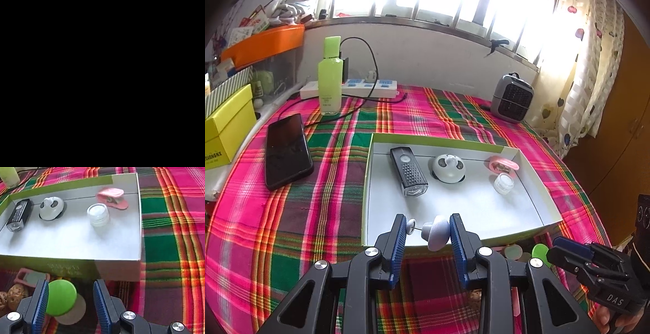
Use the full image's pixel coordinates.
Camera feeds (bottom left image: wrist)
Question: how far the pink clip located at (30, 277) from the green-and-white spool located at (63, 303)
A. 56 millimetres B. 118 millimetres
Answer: A

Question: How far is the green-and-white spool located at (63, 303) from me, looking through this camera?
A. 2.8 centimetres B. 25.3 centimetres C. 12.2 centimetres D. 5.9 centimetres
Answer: C

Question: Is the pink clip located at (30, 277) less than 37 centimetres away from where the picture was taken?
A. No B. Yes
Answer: B

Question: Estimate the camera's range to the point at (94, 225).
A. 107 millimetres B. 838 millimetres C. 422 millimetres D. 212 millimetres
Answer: D

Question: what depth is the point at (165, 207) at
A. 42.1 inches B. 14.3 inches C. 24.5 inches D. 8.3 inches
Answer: D

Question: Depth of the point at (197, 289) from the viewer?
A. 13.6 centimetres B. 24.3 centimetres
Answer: A

